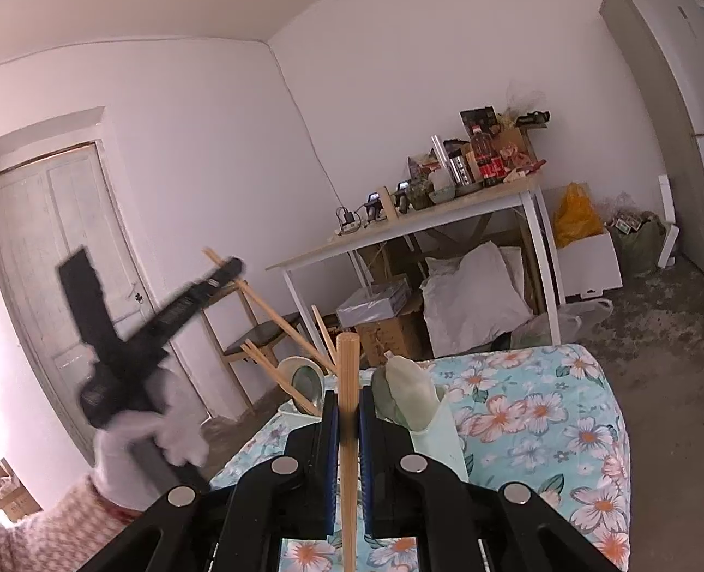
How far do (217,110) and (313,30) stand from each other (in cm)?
116.2

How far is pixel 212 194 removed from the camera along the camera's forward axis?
6.474 ft

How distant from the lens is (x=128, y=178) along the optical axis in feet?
5.186

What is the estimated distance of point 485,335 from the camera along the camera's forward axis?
1558 millimetres

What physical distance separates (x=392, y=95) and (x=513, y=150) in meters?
1.087

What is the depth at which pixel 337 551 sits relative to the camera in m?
0.267

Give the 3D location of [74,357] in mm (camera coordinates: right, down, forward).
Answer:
(-1516, 346, 1336)

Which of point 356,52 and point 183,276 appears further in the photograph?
point 356,52

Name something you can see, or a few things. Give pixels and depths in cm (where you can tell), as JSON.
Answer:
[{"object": "pale wooden chopstick", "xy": [348, 465]}, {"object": "bare grey floor", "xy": [687, 351]}, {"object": "floral turquoise cloth", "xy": [540, 427], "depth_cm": 32.0}]

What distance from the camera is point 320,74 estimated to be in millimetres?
2442

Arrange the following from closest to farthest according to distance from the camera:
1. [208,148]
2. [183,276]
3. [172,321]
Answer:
[172,321] → [183,276] → [208,148]

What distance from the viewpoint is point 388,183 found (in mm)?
2481

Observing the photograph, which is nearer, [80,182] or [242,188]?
[80,182]

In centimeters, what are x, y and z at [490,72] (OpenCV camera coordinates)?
(90.0, -141.9, 174.0)

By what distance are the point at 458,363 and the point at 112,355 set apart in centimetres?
48.3

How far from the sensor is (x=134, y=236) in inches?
64.07

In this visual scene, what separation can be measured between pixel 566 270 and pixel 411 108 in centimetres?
150.7

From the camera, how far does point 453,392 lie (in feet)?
1.463
